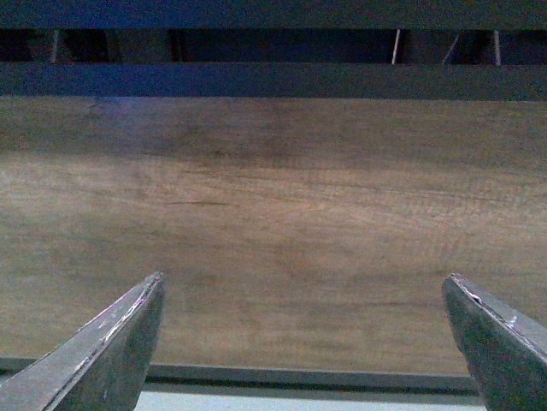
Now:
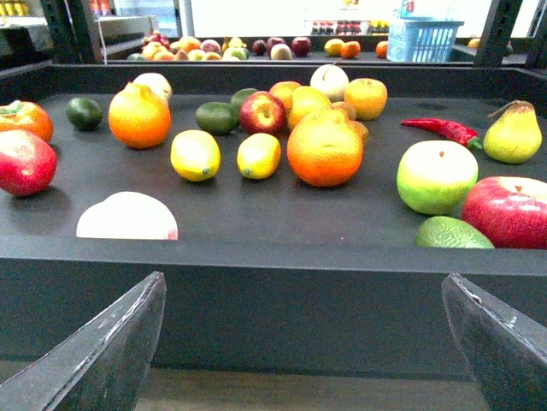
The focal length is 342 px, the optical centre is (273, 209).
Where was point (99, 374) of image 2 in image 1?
on the gripper
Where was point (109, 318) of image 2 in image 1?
on the gripper
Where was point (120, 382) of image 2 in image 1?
on the gripper
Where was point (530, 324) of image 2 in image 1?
on the gripper
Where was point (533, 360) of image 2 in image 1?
on the gripper
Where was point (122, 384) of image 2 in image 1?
on the gripper
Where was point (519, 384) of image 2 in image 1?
on the gripper
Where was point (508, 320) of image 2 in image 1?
on the gripper
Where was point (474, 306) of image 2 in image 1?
on the gripper
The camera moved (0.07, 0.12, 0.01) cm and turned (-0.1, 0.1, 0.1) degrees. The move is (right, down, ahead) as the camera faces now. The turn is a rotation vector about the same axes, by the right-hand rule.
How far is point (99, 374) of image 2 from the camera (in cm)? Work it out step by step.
Match in image 1: it moves with the camera, so can't triangulate
Estimated depth ~ 6.8 cm
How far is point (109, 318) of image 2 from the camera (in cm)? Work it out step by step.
Match in image 1: it moves with the camera, so can't triangulate
Estimated depth ~ 7.7 cm
